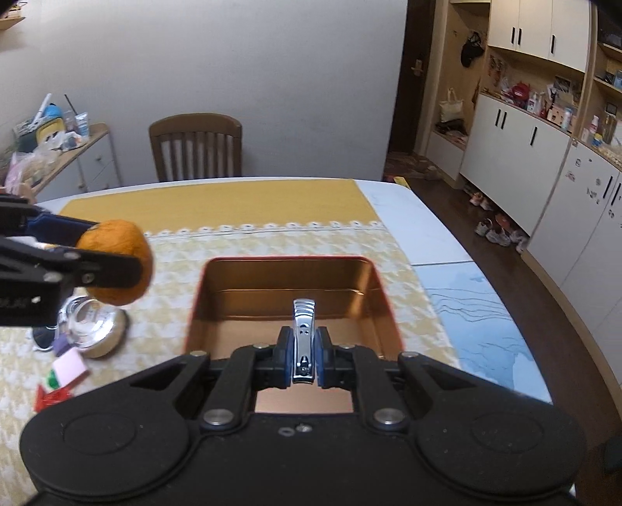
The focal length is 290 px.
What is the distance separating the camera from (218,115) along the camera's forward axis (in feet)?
3.130

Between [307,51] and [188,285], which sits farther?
[307,51]

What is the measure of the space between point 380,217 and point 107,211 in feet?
1.747

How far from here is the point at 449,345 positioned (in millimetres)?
302

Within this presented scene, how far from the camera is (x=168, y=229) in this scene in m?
0.439

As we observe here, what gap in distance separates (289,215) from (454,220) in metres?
1.941

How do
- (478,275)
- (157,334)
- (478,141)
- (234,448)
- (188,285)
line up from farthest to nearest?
(478,141), (478,275), (188,285), (157,334), (234,448)

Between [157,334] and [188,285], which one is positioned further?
[188,285]

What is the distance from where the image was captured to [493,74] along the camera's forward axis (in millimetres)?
1664

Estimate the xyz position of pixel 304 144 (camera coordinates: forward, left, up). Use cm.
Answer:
(122.1, 0.2, 54.1)

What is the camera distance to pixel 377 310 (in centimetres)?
29.5

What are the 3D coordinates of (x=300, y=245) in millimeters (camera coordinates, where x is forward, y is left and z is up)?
(427, 8, 31)

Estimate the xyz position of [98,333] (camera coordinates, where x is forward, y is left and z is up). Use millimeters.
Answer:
(245, 220, -72)

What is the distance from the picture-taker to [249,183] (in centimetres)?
56.4

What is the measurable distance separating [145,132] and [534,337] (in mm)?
2175

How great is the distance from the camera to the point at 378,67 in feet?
3.322

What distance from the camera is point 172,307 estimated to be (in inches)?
12.72

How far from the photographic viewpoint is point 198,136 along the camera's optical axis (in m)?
1.060

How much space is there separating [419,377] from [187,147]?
127.3 centimetres

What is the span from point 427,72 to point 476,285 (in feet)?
9.829

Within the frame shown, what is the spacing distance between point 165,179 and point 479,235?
2059mm

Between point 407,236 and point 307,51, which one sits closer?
point 407,236

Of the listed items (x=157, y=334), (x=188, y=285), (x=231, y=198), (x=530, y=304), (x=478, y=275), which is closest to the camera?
(x=157, y=334)
